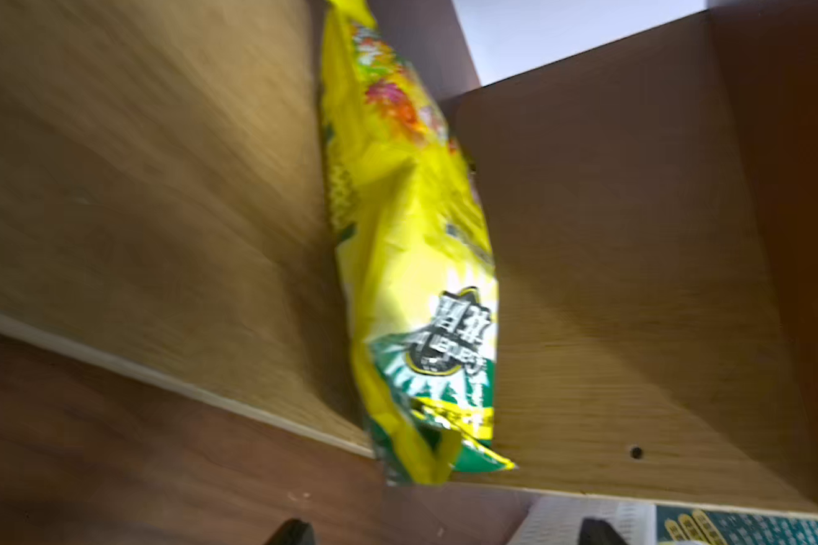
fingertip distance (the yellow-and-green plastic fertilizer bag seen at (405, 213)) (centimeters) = 7.8
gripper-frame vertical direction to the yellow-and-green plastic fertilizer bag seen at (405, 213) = up
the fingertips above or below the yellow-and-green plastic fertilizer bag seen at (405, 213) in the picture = below
